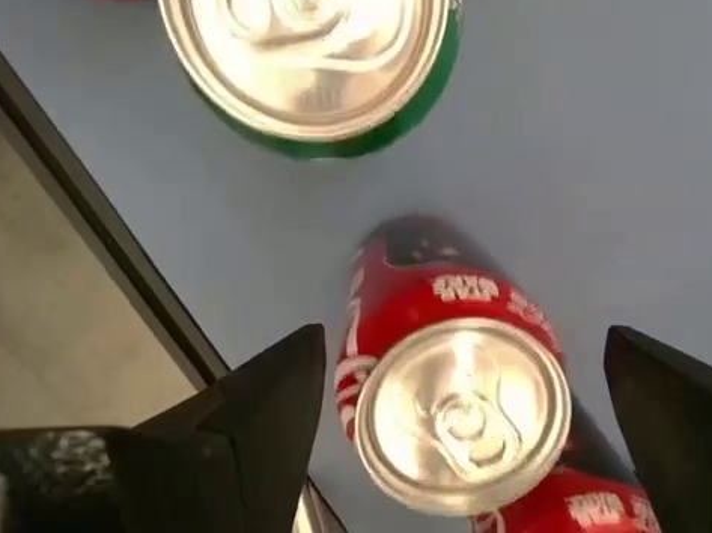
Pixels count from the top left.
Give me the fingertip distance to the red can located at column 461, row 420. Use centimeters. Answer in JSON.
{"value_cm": 1.9}
